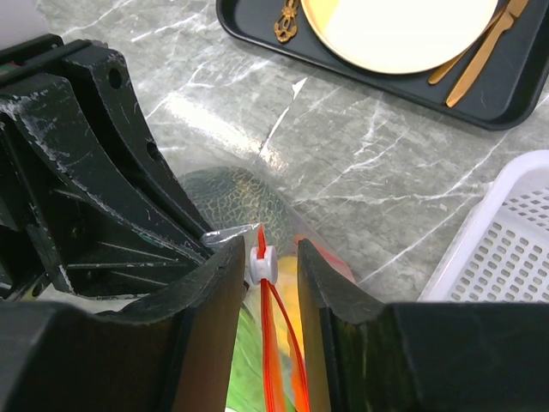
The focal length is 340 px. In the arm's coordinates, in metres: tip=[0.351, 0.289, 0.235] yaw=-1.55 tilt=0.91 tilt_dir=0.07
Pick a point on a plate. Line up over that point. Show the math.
Plate: pixel (383, 36)
Where the gripper would land: (270, 244)
Offset right in the picture ~ 0.098 m
Offset up in the picture ~ 0.203 m
Picture right, in the arm's axes = (cos(yaw), sin(yaw)) = (cos(-1.55), sin(-1.55)) = (0.021, -1.000)
Picture up, in the arm's axes = (-sin(yaw), cos(yaw)) = (1.000, 0.021)
Move = offset right * picture right + offset up * picture up = 0.098 * (0.021, -1.000) + 0.203 * (1.000, 0.021) = (0.205, -0.094) m
Target = tip + move = (0.351, 0.289) + (0.205, -0.094) = (0.556, 0.195) m
Distance to move = sqrt(0.205**2 + (-0.094)**2) = 0.226 m
Lined up before the move (within 0.02 m)? 0.226 >= 0.02, so no
